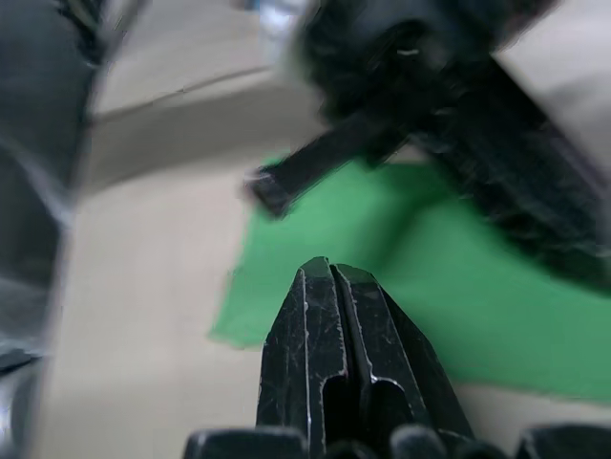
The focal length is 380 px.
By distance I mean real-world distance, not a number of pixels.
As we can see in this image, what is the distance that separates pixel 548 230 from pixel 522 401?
42 millimetres

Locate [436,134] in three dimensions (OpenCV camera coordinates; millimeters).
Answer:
(35, -25, 100)

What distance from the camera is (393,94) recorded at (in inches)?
4.06

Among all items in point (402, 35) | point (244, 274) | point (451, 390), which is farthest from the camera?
point (244, 274)

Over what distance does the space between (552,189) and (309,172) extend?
60 mm

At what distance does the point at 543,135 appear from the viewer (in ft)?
0.306

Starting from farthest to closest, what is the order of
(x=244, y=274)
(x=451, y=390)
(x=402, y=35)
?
(x=244, y=274)
(x=402, y=35)
(x=451, y=390)

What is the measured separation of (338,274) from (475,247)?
5.4cm

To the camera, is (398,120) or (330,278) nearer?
(330,278)

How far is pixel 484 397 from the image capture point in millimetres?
90

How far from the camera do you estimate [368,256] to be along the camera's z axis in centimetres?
11.8

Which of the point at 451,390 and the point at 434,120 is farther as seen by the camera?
the point at 434,120

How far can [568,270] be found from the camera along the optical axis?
9.9cm

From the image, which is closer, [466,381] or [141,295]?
[466,381]

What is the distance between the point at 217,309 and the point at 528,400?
8.9 cm

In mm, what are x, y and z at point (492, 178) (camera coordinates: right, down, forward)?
(48, -12, 96)

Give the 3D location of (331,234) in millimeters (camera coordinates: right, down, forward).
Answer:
(9, 3, 124)

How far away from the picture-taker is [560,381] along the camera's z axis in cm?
8.9

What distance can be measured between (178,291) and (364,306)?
0.080 metres

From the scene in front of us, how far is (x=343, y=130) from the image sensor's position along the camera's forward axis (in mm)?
102

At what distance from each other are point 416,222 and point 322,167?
4.2 centimetres

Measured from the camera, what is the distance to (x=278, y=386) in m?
0.060

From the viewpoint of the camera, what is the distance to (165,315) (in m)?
0.124
